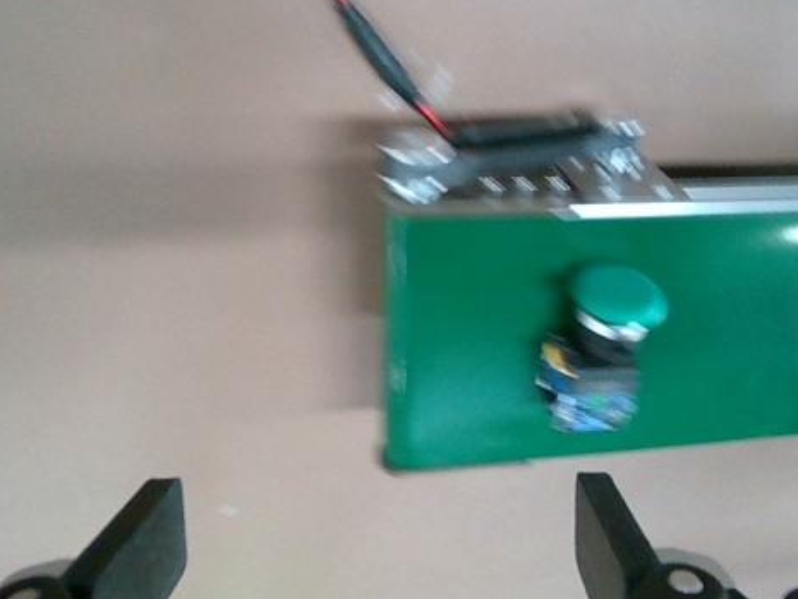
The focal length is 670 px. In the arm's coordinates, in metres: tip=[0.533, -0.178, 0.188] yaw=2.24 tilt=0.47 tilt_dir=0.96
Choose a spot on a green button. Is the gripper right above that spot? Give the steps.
Green button: at (613, 292)
Where the gripper would land: (345, 165)
Offset right in the image: about 0.112 m
Offset up in the image: about -0.035 m
Image right, in the arm's axes = (cos(yaw), sin(yaw)) = (cos(2.24), sin(2.24)) = (-0.620, 0.784)
Image up, in the arm's axes = (-sin(yaw), cos(yaw)) = (-0.784, -0.620)
Move = offset right * image right + offset up * image up = 0.112 * (-0.620, 0.784) + (-0.035) * (-0.784, -0.620) = (-0.042, 0.110) m
Goal = tip + move = (0.533, -0.178) + (-0.042, 0.110) = (0.491, -0.068) m
Length of the move = sqrt((-0.042)^2 + 0.110^2) = 0.118 m
Lined up (within 0.02 m)? 0.118 >= 0.02, so no
